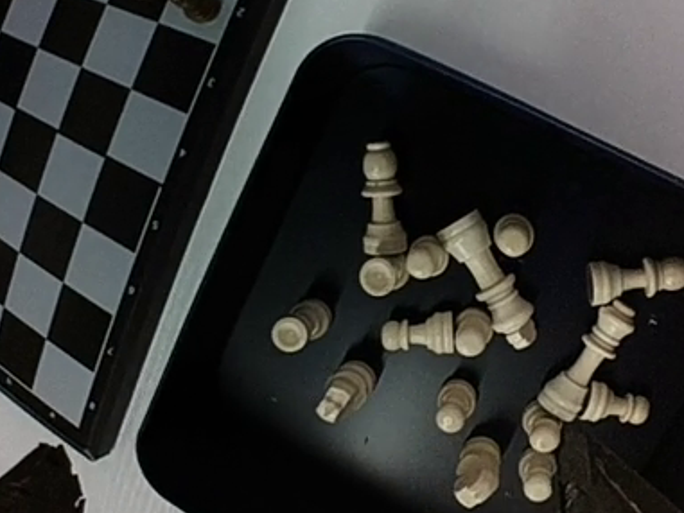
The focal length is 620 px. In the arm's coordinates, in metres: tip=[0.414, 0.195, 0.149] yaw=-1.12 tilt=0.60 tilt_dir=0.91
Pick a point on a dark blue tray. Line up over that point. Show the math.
Dark blue tray: pixel (277, 476)
Going straight down, the gripper lands at: (418, 332)
Gap right in the image ≈ -0.059 m
Gap up in the image ≈ -0.066 m
Image right, in the arm's axes = (cos(yaw), sin(yaw)) = (cos(-1.12), sin(-1.12)) = (0.436, -0.900)
Image up, in the arm's axes = (-sin(yaw), cos(yaw)) = (0.900, 0.436)
Move = gap right · image right + gap up · image up = -0.059 · (0.436, -0.900) + (-0.066) · (0.900, 0.436) = (-0.085, 0.024) m
Goal = tip + move = (0.414, 0.195) + (-0.085, 0.024) = (0.329, 0.219) m
Length of the move = √((-0.085)² + 0.024²) = 0.088 m
Lined up before the move (within 0.02 m)? 0.088 ≥ 0.02, so no
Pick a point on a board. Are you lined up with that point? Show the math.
Board: pixel (43, 99)
Going straight down, the gripper lands at: (418, 332)
Gap right in the image ≈ -0.174 m
Gap up in the image ≈ 0.102 m
Image right, in the arm's axes = (cos(yaw), sin(yaw)) = (cos(-1.12), sin(-1.12)) = (0.436, -0.900)
Image up, in the arm's axes = (-sin(yaw), cos(yaw)) = (0.900, 0.436)
Move = gap right · image right + gap up · image up = -0.174 · (0.436, -0.900) + 0.102 · (0.900, 0.436) = (0.016, 0.201) m
Goal = tip + move = (0.414, 0.195) + (0.016, 0.201) = (0.430, 0.396) m
Length of the move = √(0.016² + 0.201²) = 0.202 m
Lined up (within 0.02 m)? 0.202 ≥ 0.02, so no
